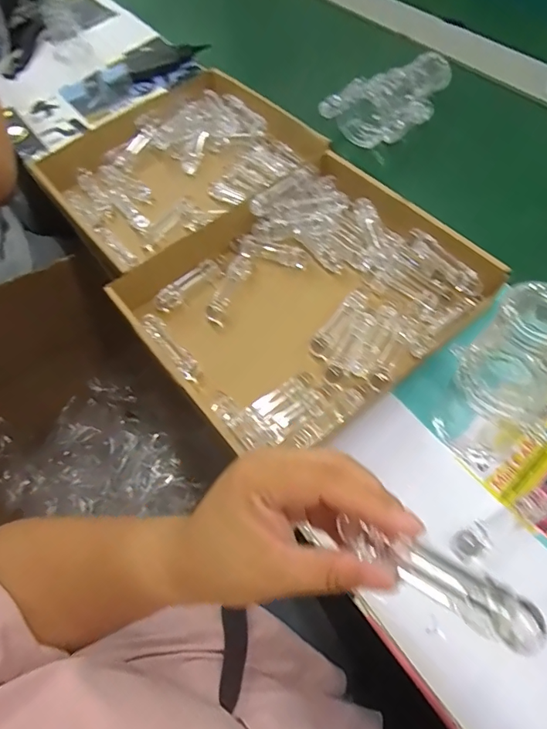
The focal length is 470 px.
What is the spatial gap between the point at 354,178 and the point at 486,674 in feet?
1.738

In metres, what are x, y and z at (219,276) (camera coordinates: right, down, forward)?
(-0.063, -0.103, 0.551)

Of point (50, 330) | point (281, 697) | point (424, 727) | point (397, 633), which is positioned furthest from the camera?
point (50, 330)

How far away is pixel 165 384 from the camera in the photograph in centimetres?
103.0

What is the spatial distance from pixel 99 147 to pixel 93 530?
58.5cm

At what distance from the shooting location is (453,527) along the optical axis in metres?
0.388

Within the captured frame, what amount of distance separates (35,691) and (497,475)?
1.220 feet

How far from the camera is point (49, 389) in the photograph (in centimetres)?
94.0

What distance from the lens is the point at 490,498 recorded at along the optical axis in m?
0.393

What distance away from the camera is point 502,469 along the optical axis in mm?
421

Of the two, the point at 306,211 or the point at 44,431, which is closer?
the point at 306,211

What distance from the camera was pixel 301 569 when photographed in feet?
0.717

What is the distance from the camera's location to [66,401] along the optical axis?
3.198 feet

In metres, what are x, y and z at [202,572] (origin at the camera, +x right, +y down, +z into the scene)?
(-0.034, 0.101, 0.231)

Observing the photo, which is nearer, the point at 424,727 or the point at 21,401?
the point at 424,727

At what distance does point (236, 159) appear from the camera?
0.668 metres

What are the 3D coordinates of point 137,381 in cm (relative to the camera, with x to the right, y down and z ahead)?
(-28.7, 3.7, 100.4)

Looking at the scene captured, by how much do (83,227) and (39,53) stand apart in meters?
0.569

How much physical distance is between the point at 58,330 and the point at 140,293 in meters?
0.403

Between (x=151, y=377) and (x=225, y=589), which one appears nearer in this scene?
(x=225, y=589)

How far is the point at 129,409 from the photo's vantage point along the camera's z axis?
1.020 meters

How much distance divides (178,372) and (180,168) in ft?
1.185

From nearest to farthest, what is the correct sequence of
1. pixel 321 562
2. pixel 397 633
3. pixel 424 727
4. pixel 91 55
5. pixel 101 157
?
1. pixel 321 562
2. pixel 397 633
3. pixel 424 727
4. pixel 101 157
5. pixel 91 55
